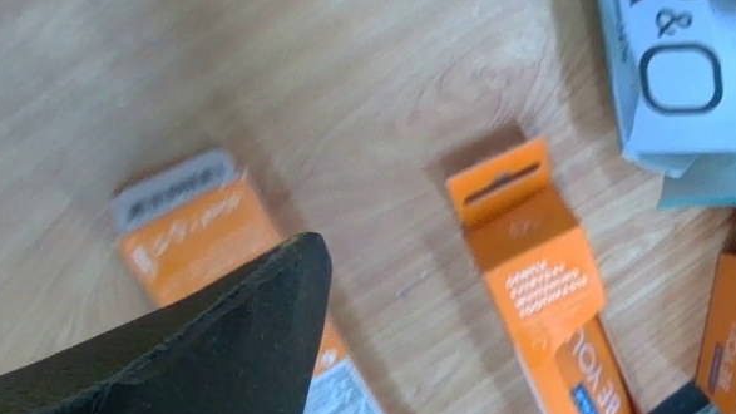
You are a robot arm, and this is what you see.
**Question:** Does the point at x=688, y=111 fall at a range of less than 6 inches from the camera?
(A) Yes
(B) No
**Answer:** B

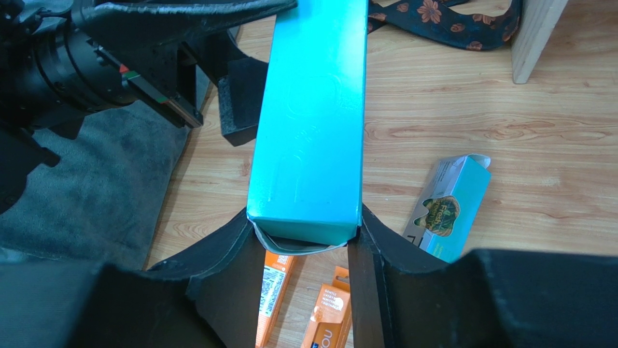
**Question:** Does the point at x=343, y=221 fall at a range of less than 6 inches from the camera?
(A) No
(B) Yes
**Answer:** B

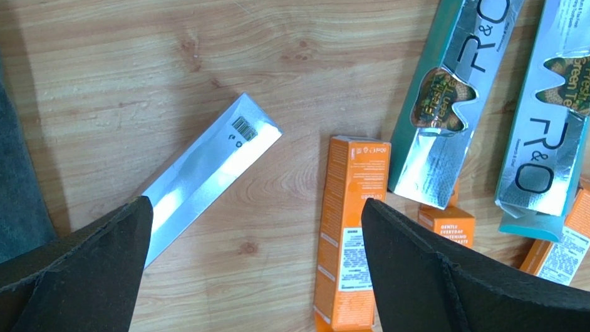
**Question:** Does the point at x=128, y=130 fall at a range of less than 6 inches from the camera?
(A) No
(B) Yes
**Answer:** A

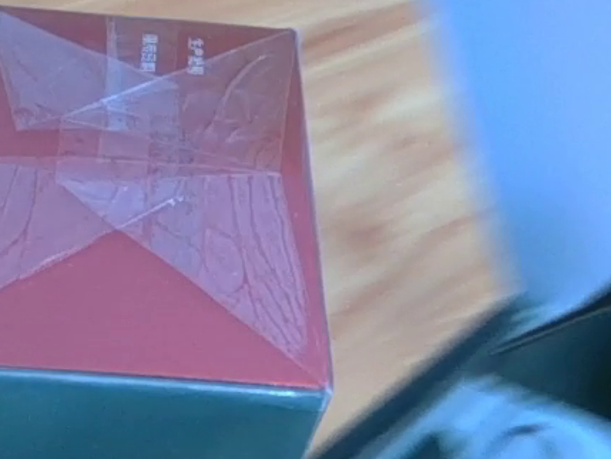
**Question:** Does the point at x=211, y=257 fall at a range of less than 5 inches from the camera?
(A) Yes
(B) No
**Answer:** A

